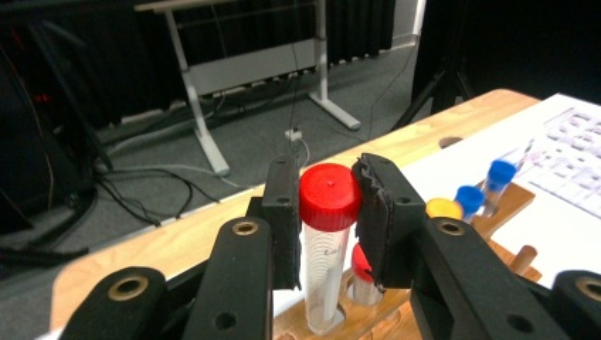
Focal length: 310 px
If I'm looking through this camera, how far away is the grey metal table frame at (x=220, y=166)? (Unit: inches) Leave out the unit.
56.0
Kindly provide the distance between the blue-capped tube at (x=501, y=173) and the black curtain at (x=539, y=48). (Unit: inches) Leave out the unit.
45.8
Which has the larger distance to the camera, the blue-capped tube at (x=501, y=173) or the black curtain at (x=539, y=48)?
black curtain
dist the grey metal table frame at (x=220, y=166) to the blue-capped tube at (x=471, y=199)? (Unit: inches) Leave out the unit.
51.8
